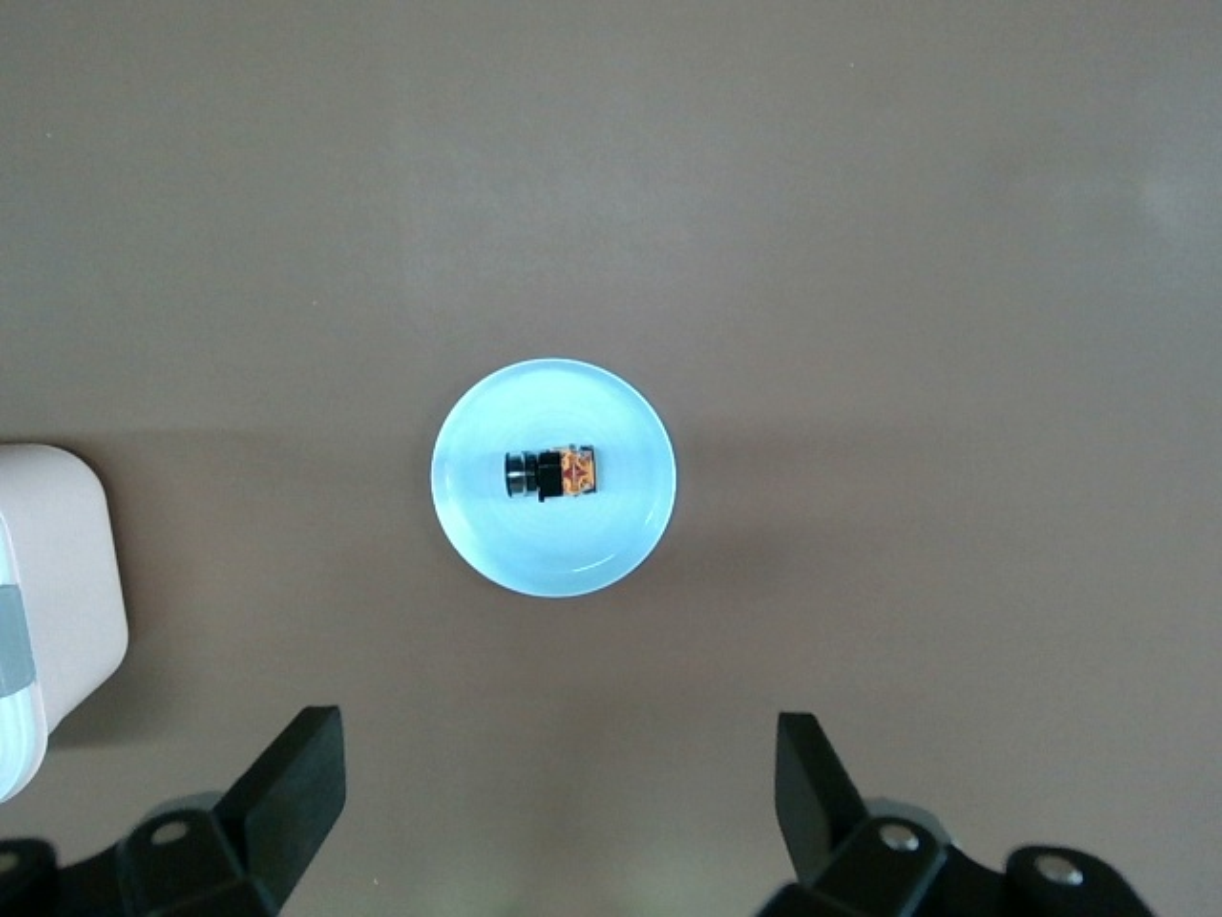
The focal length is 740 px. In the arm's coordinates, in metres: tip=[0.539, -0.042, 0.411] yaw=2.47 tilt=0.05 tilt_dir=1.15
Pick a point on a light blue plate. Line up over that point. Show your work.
Light blue plate: at (566, 545)
Going straight down, the gripper lands at: (589, 455)
Gap right in the picture ~ -0.019 m
Gap up in the picture ~ -0.075 m
Picture right, in the arm's axes = (cos(yaw), sin(yaw)) = (cos(2.47), sin(2.47)) = (-0.783, 0.622)
Picture up, in the arm's axes = (-sin(yaw), cos(yaw)) = (-0.622, -0.783)
Move = gap right * picture right + gap up * picture up = -0.019 * (-0.783, 0.622) + (-0.075) * (-0.622, -0.783) = (0.062, 0.047) m
Goal = tip + move = (0.539, -0.042) + (0.062, 0.047) = (0.601, 0.005) m
Length of the move = sqrt(0.062**2 + 0.047**2) = 0.078 m
Lined up before moving (within 0.02 m)? 0.078 >= 0.02, so no
